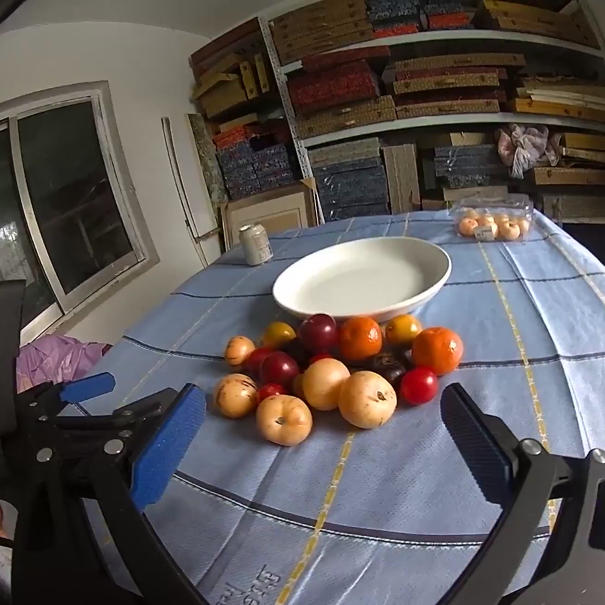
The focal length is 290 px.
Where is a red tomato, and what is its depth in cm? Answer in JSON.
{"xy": [418, 389], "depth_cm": 22.8}
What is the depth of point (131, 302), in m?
1.284
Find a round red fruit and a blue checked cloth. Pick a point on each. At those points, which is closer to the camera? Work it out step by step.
Round red fruit: pixel (317, 332), depth ≈ 28.8 cm
Blue checked cloth: pixel (381, 515), depth ≈ 15.4 cm
Depths: 15.4 < 28.8
Answer: blue checked cloth
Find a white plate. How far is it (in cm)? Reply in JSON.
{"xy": [381, 278], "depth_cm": 44.5}
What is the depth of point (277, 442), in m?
0.225
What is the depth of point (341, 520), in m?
0.157
